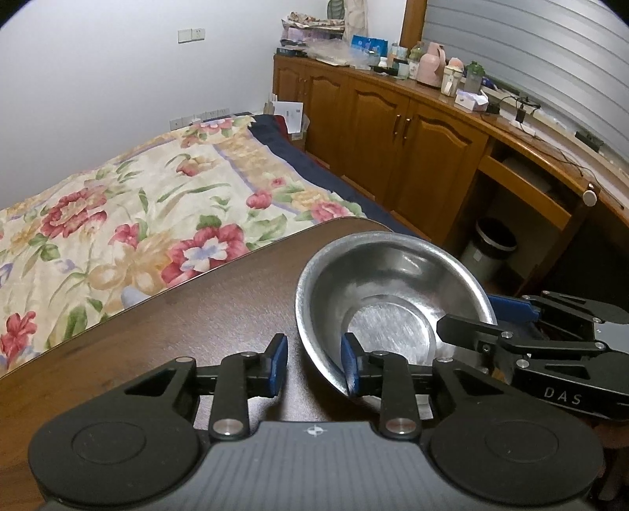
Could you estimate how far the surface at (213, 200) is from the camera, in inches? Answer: 28.0
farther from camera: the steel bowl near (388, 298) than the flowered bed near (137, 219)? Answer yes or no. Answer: no
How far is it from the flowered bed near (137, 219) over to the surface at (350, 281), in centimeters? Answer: 67.3
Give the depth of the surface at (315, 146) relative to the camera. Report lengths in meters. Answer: 1.642
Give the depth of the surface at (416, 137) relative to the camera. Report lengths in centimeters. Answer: 107.2
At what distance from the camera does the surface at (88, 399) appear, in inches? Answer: 5.2
